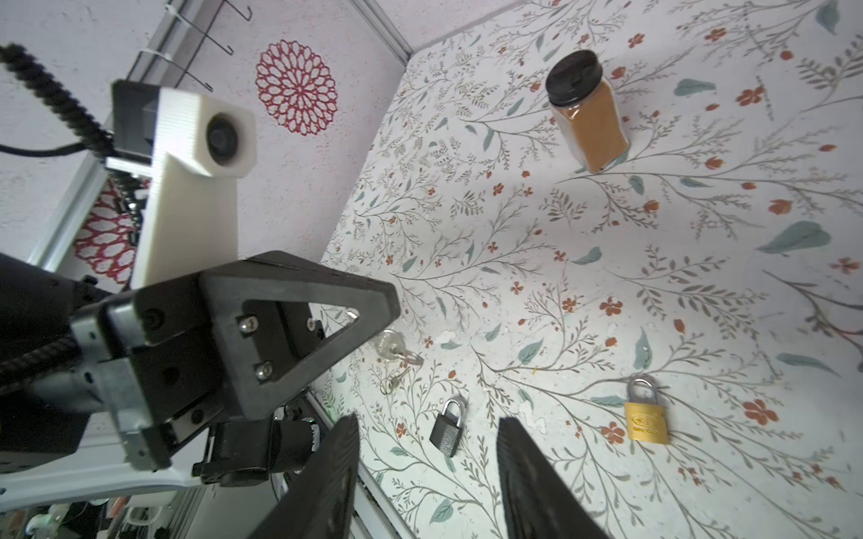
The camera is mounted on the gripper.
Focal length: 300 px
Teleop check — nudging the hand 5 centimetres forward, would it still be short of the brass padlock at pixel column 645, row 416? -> Yes.
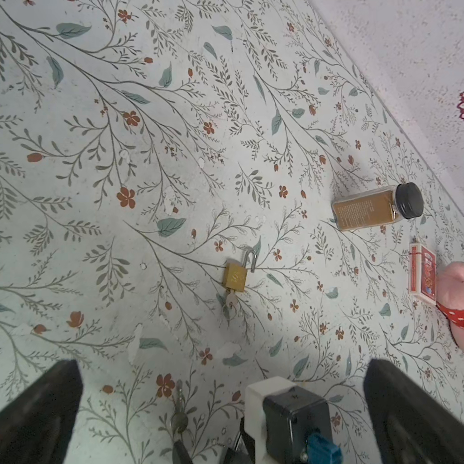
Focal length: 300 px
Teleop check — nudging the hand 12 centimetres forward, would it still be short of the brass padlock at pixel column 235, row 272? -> Yes.
